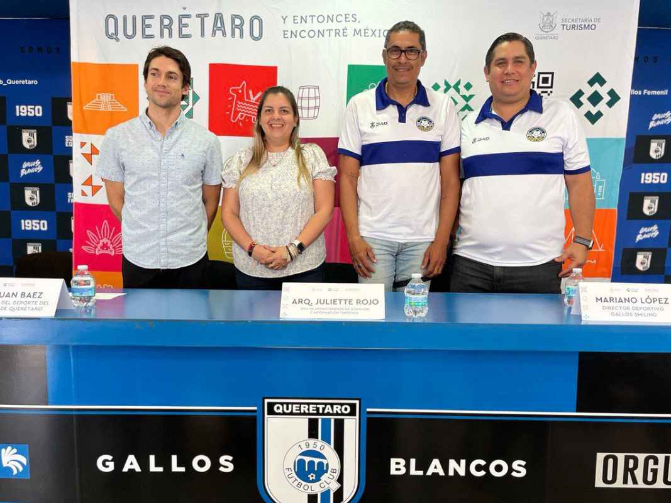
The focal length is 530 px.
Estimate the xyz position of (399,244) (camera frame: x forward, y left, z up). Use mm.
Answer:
(2089, -251, 26)

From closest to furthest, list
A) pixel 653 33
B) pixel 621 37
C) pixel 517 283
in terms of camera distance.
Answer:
1. pixel 517 283
2. pixel 621 37
3. pixel 653 33

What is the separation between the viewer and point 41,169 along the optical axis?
3.58m

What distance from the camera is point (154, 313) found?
1288mm

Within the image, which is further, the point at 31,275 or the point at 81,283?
the point at 31,275

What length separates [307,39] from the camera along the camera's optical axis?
8.95ft

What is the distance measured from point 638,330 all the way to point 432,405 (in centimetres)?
50

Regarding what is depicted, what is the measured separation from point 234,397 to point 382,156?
1.14 metres

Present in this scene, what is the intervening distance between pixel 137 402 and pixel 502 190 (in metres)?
1.37

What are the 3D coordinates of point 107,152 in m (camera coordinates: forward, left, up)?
(2.11, 0.90, 0.39)

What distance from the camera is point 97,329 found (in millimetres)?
1228

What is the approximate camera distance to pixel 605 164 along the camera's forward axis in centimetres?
273

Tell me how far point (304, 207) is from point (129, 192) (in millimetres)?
694

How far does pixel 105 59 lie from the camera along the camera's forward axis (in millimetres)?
2779

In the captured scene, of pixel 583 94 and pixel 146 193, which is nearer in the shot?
pixel 146 193

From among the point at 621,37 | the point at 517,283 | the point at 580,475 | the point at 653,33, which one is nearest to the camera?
the point at 580,475

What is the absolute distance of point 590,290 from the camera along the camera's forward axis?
1.24m

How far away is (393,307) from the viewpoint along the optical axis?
4.52ft

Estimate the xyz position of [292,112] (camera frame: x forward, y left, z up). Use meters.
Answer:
(2.03, 0.17, 0.53)

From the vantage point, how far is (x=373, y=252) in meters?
2.08

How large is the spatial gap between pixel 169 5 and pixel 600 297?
8.20ft

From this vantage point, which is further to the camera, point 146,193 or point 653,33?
point 653,33

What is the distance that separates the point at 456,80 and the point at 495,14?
37cm
